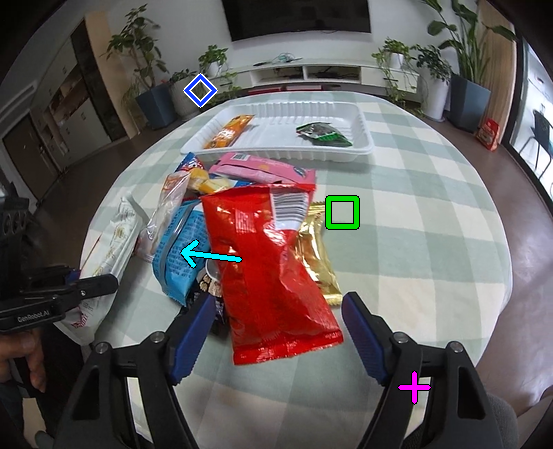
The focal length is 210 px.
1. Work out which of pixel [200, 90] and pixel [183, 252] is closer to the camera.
pixel [183, 252]
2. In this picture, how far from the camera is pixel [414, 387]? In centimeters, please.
4.3 centimeters
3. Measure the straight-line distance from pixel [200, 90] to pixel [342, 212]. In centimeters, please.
226.5 centimeters
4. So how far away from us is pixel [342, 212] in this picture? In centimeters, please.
20.2 centimeters
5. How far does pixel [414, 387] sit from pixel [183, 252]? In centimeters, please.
16.2 centimeters
